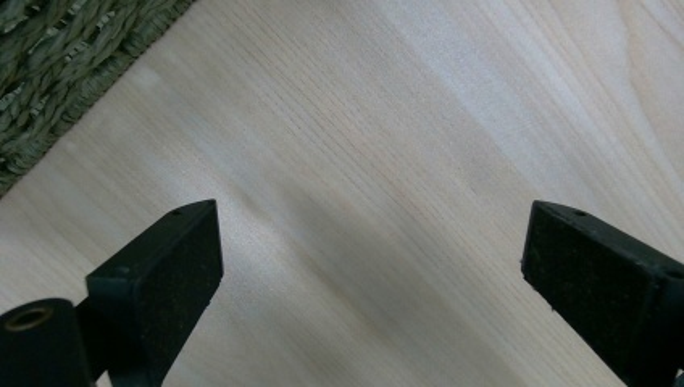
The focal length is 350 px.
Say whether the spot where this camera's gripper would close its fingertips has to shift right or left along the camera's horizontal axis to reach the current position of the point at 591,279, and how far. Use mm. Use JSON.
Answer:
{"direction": "right", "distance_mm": 44}

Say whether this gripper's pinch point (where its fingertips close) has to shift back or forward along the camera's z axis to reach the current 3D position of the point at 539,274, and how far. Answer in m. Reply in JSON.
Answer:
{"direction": "back", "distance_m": 0.022}

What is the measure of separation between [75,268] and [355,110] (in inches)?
5.04

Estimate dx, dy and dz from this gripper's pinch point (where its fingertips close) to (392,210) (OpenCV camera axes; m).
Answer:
(0.012, 0.001, 0.032)

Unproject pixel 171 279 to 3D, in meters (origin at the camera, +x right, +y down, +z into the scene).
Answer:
(-0.034, 0.017, 0.070)

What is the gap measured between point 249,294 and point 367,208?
0.199 feet

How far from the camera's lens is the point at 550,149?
0.145 meters

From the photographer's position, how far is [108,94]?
0.426ft

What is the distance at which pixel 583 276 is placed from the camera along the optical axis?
76mm

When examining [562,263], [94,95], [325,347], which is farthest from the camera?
[325,347]

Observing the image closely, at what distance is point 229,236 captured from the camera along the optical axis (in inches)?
5.58

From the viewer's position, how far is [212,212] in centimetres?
8.9

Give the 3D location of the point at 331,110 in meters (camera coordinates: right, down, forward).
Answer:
(-0.004, -0.032, 0.137)

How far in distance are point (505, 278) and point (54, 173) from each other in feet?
0.616

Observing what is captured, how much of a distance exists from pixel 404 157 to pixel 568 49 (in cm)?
7.9

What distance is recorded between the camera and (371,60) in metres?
0.135

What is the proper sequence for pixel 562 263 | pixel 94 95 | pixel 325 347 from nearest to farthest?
pixel 562 263
pixel 94 95
pixel 325 347

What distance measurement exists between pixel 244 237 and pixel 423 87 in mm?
93

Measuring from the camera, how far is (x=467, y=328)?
15.5cm

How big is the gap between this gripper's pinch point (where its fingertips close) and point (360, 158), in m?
0.035

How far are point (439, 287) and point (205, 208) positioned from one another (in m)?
0.106

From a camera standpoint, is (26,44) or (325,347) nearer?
(26,44)

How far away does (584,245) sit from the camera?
75 millimetres

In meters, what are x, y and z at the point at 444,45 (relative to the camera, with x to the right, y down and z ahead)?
(0.040, -0.057, 0.136)

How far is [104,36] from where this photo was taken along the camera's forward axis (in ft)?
0.342

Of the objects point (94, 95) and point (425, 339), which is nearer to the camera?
point (94, 95)

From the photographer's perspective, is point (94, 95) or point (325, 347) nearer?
point (94, 95)
